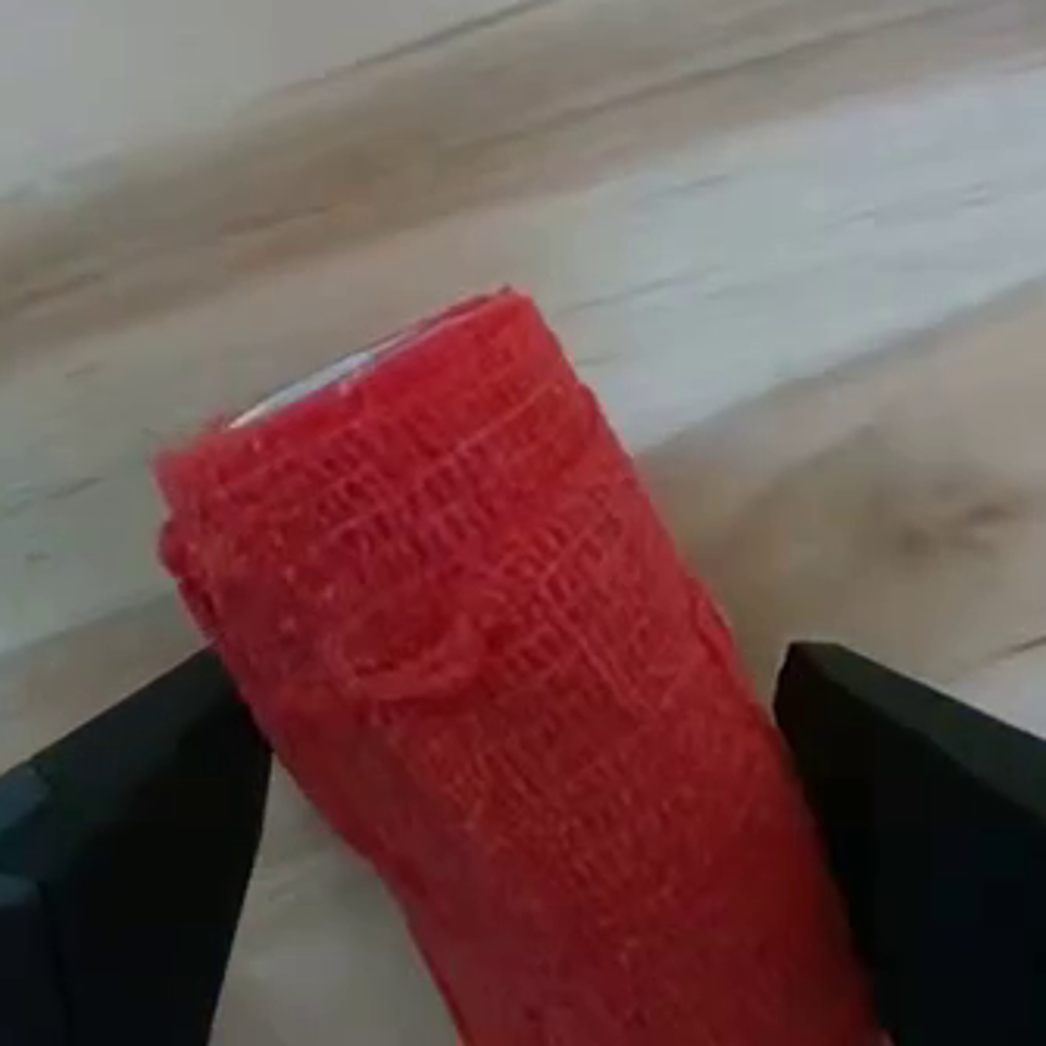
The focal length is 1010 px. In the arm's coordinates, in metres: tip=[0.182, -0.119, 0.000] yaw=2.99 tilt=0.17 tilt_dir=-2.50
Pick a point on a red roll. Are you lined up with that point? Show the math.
Red roll: at (501, 679)
Where the gripper would land: (526, 677)
Gap right in the picture: about -0.008 m
Gap up in the picture: about 0.011 m
Picture right, in the arm's axes = (cos(yaw), sin(yaw)) = (cos(2.99), sin(2.99)) = (-0.989, 0.151)
Picture up, in the arm's axes = (-sin(yaw), cos(yaw)) = (-0.151, -0.989)
Move = gap right * picture right + gap up * picture up = -0.008 * (-0.989, 0.151) + 0.011 * (-0.151, -0.989) = (0.006, -0.012) m
New position = tip + move = (0.182, -0.119) + (0.006, -0.012) = (0.188, -0.131) m
Distance to move = sqrt(0.006^2 + (-0.012)^2) = 0.013 m
Lined up (within 0.02 m)? 0.013 < 0.02, so yes
